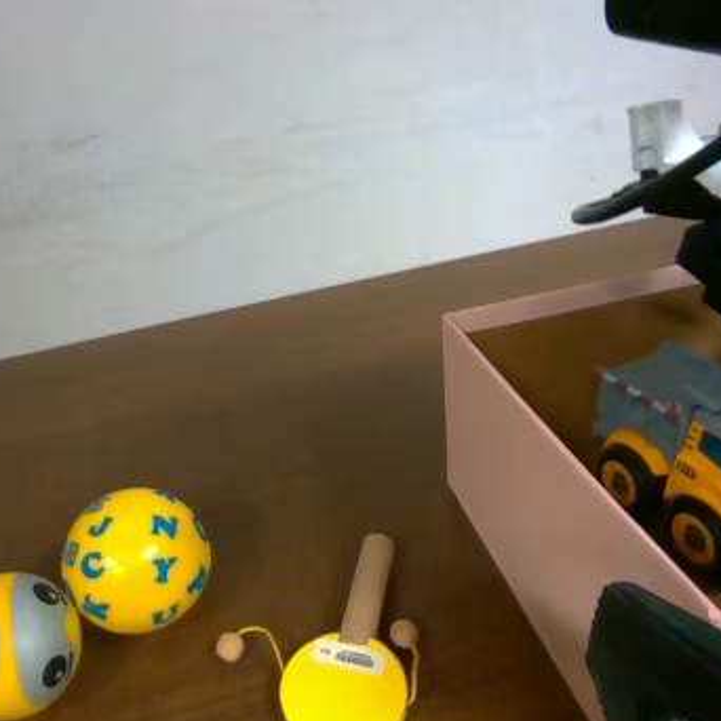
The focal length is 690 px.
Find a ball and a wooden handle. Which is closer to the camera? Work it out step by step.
Ball: pixel (135, 549), depth ~ 28.1 cm
Wooden handle: pixel (376, 557), depth ~ 31.3 cm
Compare the depths: 28.1 < 31.3
Closer to the camera: ball
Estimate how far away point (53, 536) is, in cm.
38.7
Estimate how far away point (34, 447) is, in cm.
47.0
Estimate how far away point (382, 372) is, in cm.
48.7
